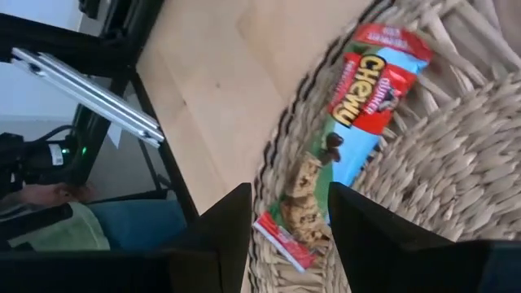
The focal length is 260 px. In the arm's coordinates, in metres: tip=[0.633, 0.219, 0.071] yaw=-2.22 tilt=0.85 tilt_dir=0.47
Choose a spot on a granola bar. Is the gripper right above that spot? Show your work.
Granola bar: pixel (346, 139)
Spot straight below the gripper: (356, 178)
Error right in the image ≈ 0.004 m
Error up in the image ≈ 0.022 m
Image right, in the arm's axes = (cos(yaw), sin(yaw)) = (cos(-2.22), sin(-2.22)) = (-0.605, -0.797)
Image up, in the arm's axes = (-sin(yaw), cos(yaw)) = (0.797, -0.605)
Move = error right × image right + error up × image up = 0.004 × (-0.605, -0.797) + 0.022 × (0.797, -0.605) = (0.015, -0.016) m
Goal = tip + move = (0.633, 0.219) + (0.015, -0.016) = (0.648, 0.203) m
Length of the move = √(0.015² + (-0.016)²) = 0.022 m
Lined up (within 0.02 m)? 0.022 ≥ 0.02, so no
